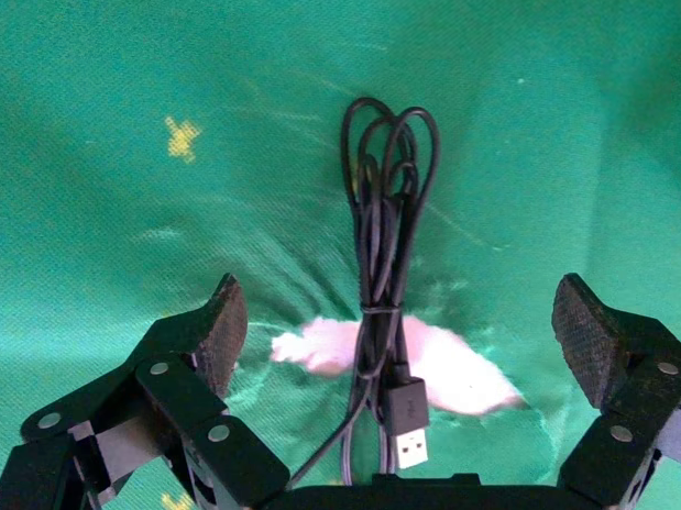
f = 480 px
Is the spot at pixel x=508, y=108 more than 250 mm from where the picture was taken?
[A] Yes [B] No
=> B
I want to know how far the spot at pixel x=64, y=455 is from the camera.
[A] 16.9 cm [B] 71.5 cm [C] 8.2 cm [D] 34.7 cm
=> C
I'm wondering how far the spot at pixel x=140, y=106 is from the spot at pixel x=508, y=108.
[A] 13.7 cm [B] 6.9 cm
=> A
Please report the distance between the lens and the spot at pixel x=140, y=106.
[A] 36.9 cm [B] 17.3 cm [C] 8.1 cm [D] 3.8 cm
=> B
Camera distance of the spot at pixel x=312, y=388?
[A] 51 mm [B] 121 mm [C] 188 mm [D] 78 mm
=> C
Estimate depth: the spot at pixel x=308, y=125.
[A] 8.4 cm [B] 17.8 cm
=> B
